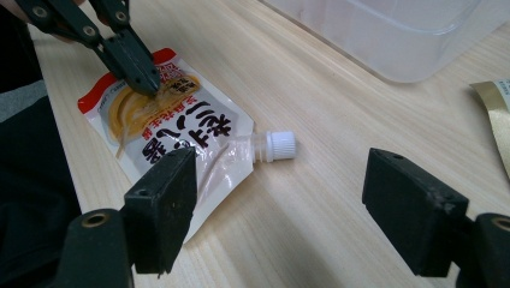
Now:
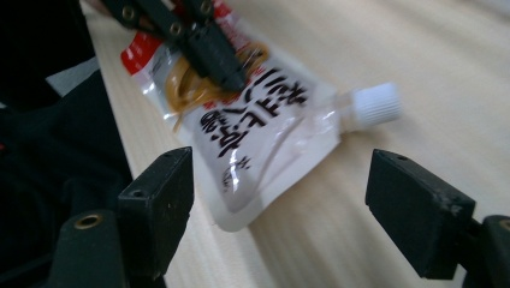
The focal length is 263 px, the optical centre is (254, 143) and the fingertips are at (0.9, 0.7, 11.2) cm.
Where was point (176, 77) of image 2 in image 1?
[116, 105]
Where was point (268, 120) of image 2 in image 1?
[201, 150]
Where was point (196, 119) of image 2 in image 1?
[138, 149]
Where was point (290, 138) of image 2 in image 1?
[217, 164]
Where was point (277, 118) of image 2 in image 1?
[207, 147]
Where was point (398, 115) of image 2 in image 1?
[296, 154]
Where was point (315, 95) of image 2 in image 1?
[237, 125]
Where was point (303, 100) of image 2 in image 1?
[228, 129]
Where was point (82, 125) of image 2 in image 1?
[24, 150]
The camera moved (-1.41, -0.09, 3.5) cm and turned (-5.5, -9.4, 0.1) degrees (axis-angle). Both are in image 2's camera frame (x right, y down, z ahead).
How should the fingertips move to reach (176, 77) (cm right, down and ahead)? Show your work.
Same point in image 1: (116, 105)
Lens distortion: small, but the point shifts too little to triangulate reliably
Estimated depth ≈ 15.9 cm
Right of the camera = (x - centre x) * depth / focal length = (176 - 254) * 15.9 / 263 = -4.7 cm
Down from the camera = (y - centre y) * depth / focal length = (77 - 143) * 15.9 / 263 = -4.0 cm
From the fingertips = (right, down, depth) - fingertips = (-4.7, -4.0, 15.9) - (0.9, 0.7, 11.2) = (-5.6, -4.7, 4.7) cm
Between the fingers? no
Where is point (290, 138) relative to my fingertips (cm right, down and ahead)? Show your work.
Same point in image 1: (217, 164)
Lens distortion: small
Corrected for the turn = (217, 164) rotated by (5.5, 9.4, -0.1) degrees = (260, 139)
Shift in x = 260 - 290 = -30 px
Pixels from centre = 260 - 254 = 6 px
Depth = (focal length * move right - pixels from centre * move ahead) / shift = (263 * (-1.41) - 6 * 3.5) / (-30) = (-370.83 - 21) / (-30) = -391.83 / (-30) = 13.1 cm
Right of the camera = (x - centre x) * depth / focal length = (290 - 254) * 13.1 / 263 = 1.8 cm
Down from the camera = (y - centre y) * depth / focal length = (138 - 143) * 13.1 / 263 = -0.2 cm
From the fingertips = (right, down, depth) - fingertips = (1.8, -0.2, 13.1) - (0.9, 0.7, 11.2) = (0.9, -0.9, 1.9) cm
Between the fingers? no
